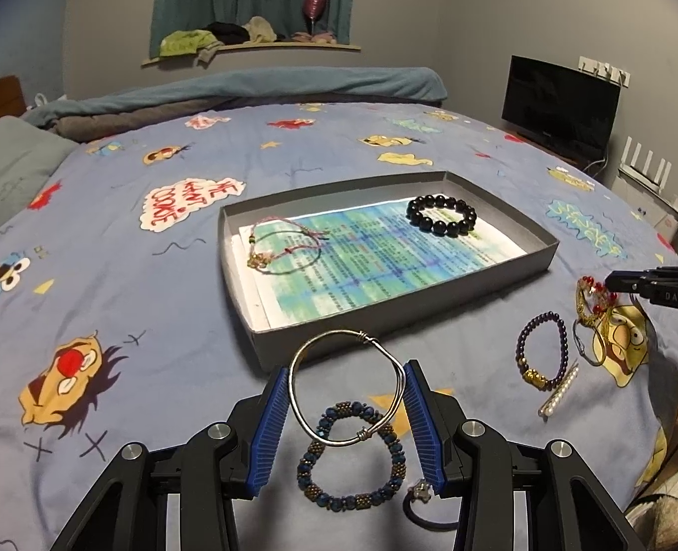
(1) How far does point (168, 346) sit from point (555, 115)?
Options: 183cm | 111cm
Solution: 183cm
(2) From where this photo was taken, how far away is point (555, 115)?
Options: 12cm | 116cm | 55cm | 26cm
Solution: 116cm
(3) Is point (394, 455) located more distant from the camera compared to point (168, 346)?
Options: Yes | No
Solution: No
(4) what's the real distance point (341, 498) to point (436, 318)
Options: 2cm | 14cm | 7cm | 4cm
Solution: 14cm
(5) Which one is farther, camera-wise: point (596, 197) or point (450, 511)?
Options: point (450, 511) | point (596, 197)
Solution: point (596, 197)
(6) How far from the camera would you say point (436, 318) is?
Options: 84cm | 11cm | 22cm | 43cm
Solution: 22cm
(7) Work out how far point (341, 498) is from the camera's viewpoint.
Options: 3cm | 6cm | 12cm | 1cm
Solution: 12cm
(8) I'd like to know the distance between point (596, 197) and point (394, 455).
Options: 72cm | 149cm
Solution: 72cm
